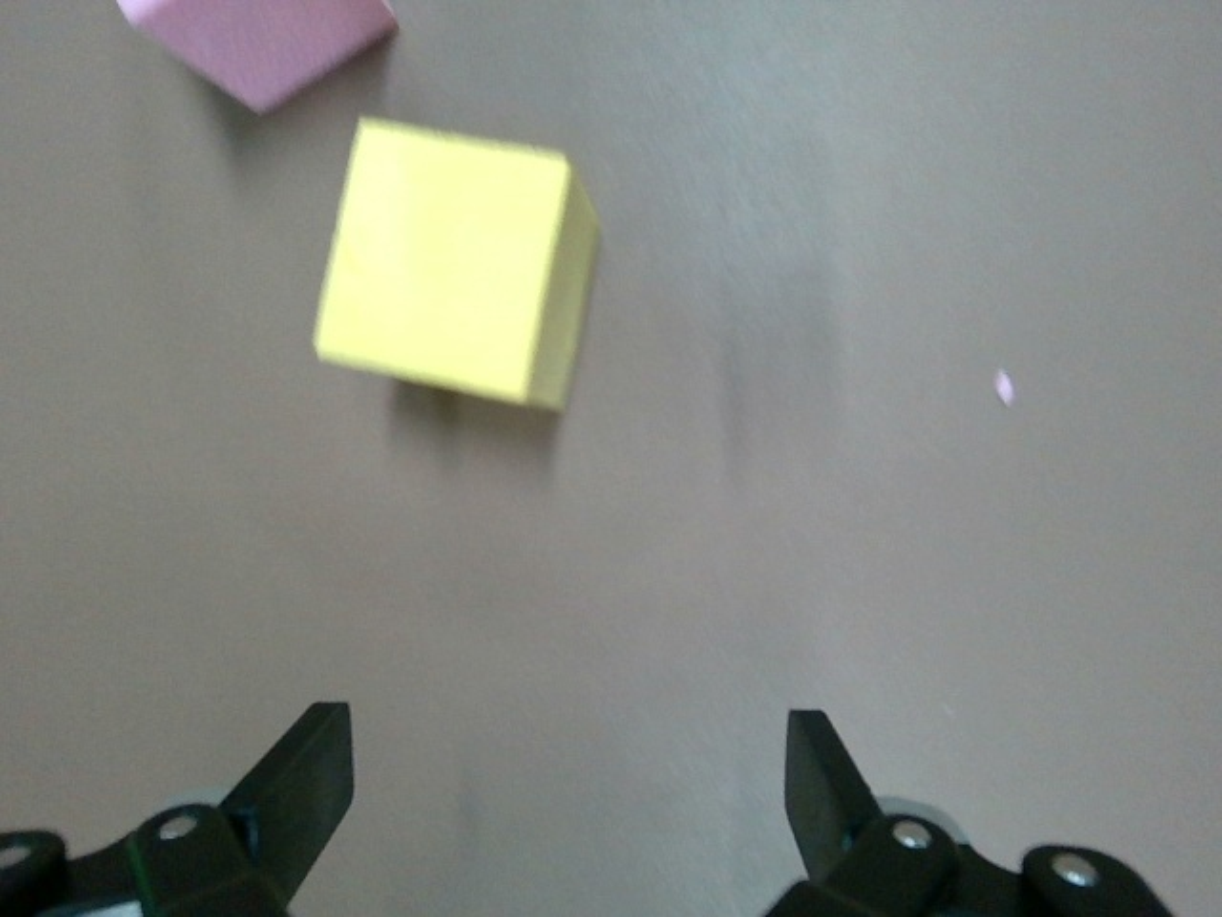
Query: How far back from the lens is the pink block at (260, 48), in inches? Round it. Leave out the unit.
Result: 9
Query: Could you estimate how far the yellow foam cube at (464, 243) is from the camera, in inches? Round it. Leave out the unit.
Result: 8
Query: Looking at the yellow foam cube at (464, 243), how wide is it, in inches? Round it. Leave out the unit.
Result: 3
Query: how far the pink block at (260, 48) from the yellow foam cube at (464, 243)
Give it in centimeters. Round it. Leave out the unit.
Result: 11
